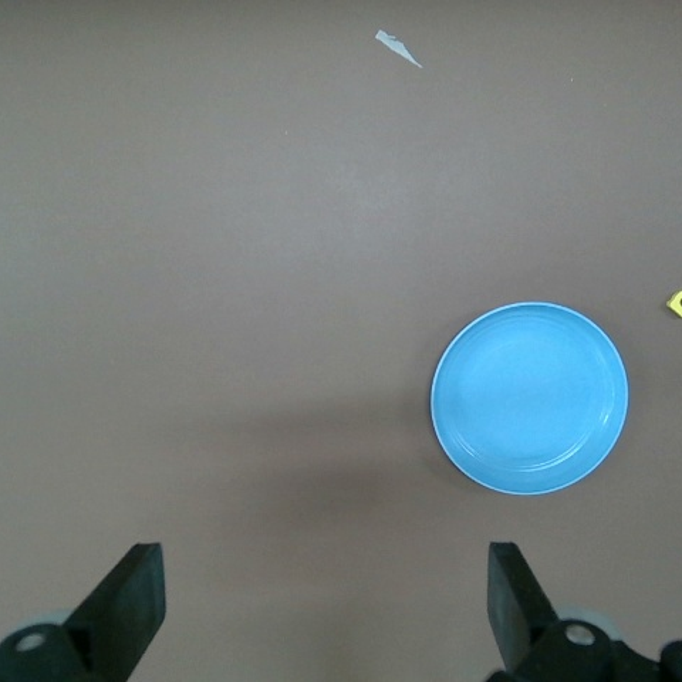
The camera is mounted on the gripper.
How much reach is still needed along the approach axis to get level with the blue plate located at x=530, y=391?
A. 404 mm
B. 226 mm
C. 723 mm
A.
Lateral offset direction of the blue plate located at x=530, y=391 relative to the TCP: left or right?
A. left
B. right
B.
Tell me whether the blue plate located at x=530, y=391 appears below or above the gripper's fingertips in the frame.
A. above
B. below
A.
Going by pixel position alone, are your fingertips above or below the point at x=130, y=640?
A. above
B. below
A.
